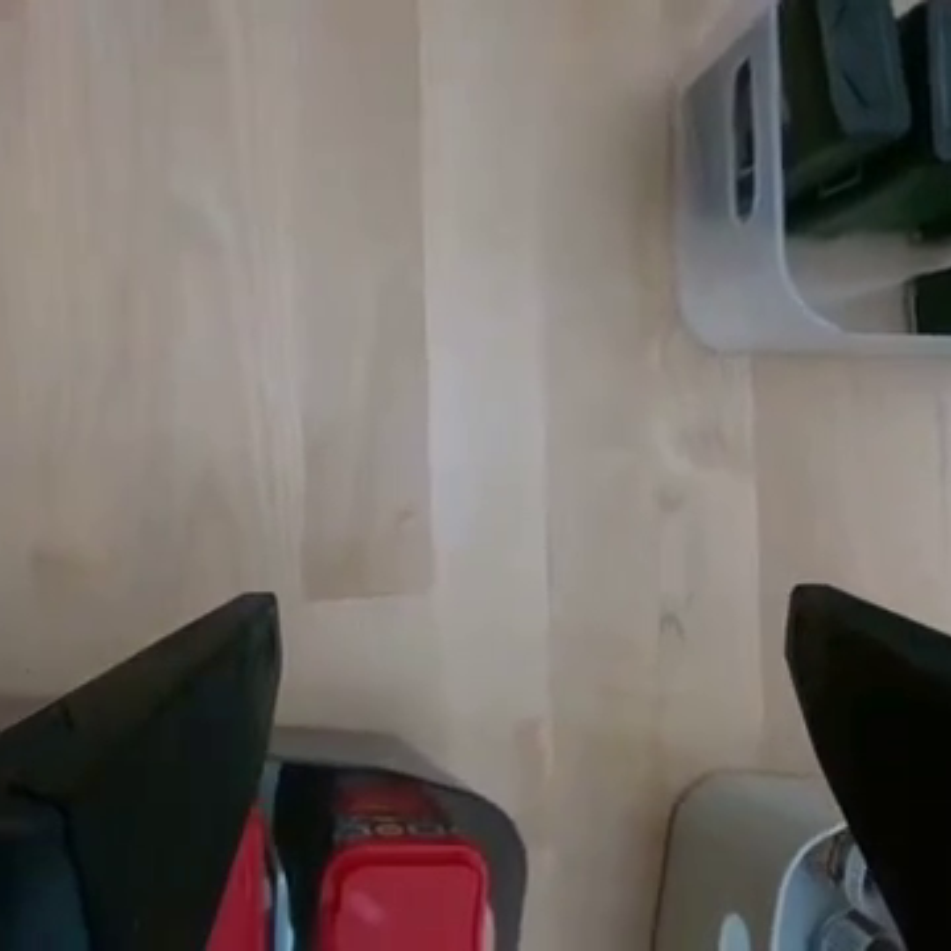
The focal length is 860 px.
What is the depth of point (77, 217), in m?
0.30
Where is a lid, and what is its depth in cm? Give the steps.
Location: (405, 894)
Edges: (323, 895), (487, 895)
Apparent size = 487 - 323 = 164 px
Actual size: about 4.6 cm
Distance from the camera = focal length * actual size / apparent size = 860 * 4.6 / 164 = 24.1 cm
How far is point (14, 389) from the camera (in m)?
0.29
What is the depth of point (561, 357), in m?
0.34
